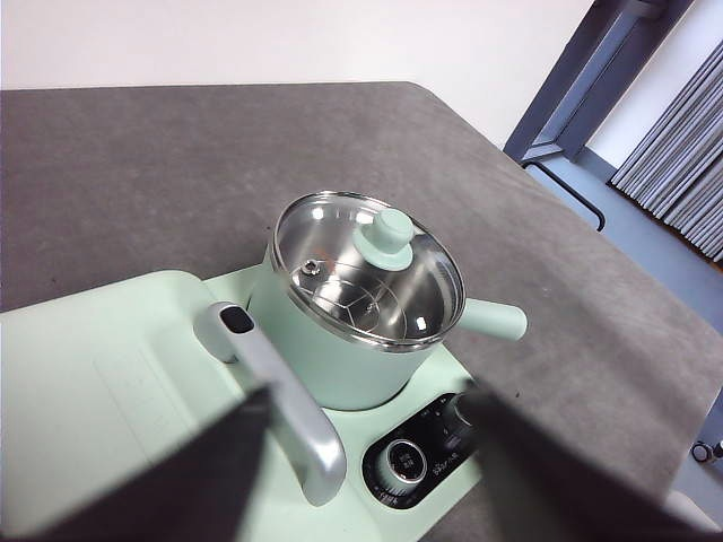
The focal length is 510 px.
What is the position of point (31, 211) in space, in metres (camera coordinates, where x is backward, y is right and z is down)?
(-0.482, -0.317, -0.056)

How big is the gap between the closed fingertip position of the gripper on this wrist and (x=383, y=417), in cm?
29.4

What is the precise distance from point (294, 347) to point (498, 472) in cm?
28.0

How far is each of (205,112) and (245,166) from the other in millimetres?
119

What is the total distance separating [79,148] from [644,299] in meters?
0.816

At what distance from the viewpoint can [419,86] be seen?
109.5cm

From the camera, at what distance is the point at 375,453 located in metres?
0.373

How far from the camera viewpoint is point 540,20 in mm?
1264

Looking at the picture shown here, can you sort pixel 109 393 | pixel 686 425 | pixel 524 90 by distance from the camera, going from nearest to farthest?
pixel 109 393 → pixel 686 425 → pixel 524 90

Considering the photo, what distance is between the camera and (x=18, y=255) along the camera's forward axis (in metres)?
0.444

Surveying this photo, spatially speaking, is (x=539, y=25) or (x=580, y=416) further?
(x=539, y=25)

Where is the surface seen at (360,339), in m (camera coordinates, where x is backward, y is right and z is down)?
(-0.343, -0.006, 0.045)

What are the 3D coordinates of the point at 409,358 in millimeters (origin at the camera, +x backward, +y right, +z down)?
(-371, 29, 63)

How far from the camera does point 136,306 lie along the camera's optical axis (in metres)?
0.350

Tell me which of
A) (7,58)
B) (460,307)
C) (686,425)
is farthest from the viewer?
(686,425)

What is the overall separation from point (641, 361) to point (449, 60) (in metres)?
0.755

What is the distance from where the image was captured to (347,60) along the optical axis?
0.927 meters

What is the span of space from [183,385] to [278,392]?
64 millimetres

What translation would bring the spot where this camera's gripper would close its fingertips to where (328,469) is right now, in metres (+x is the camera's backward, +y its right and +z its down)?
(-0.168, -0.025, 0.083)

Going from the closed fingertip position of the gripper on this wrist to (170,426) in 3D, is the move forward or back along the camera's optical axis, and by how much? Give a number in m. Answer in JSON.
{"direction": "forward", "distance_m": 0.180}

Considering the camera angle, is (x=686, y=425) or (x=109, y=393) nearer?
(x=109, y=393)

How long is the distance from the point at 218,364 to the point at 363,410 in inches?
4.84

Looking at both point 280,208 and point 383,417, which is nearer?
point 383,417

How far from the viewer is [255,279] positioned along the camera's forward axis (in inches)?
16.47

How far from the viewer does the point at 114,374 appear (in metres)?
0.312

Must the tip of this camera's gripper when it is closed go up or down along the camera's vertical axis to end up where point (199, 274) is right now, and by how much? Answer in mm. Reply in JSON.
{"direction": "up", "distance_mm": 26}

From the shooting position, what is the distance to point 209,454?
3.41 inches
